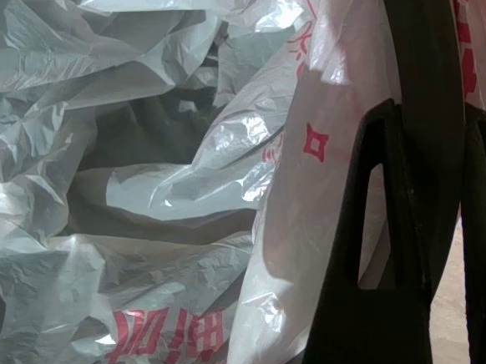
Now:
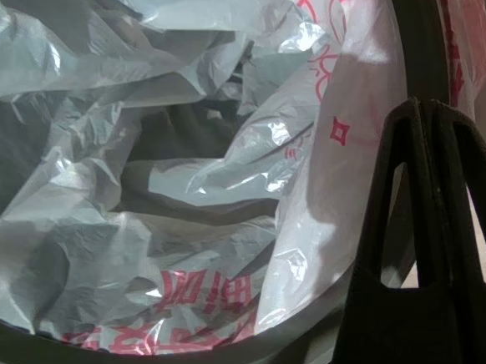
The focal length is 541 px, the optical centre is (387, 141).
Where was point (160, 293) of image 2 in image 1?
[113, 340]
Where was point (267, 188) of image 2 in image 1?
[244, 197]
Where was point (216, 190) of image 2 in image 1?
[184, 202]
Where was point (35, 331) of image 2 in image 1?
out of view
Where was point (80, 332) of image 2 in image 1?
out of view
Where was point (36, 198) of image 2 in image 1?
out of view
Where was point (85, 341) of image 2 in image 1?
out of view
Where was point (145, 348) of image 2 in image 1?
out of view
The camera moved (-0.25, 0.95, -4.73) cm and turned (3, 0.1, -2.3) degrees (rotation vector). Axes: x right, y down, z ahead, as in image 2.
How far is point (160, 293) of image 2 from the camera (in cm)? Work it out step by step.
Match in image 1: (113, 340)
Lens distortion: small
Corrected for the turn = (113, 340) rotated by (-3, -0.1, 2.3) degrees = (98, 361)
Disparity in y = 361 − 293 = 68 px
Pixels from centre = 361 − 141 = 220 px
Depth = (focal length × move down − pixels from centre × move ahead) / disparity = (541 × 0.95 − 220 × (-4.73)) / 68 = (513.95 − (-1040.6)) / 68 = 1554.55 / 68 = 22.9 cm
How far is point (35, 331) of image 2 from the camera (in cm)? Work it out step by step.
Match in image 1: out of view, so can't triangulate
Depth by eye ≈ 21.6 cm
